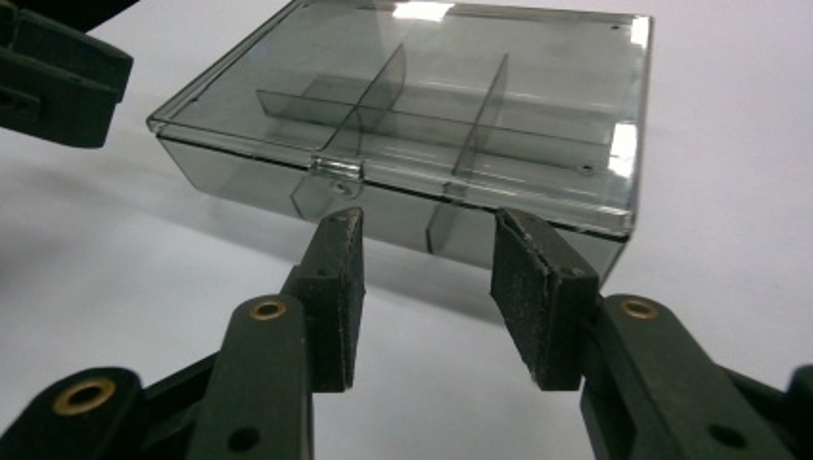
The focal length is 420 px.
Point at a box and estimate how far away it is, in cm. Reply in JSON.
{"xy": [430, 112], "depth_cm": 22.5}
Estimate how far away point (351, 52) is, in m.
0.241
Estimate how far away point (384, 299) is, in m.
0.160
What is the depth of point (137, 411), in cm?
5.8
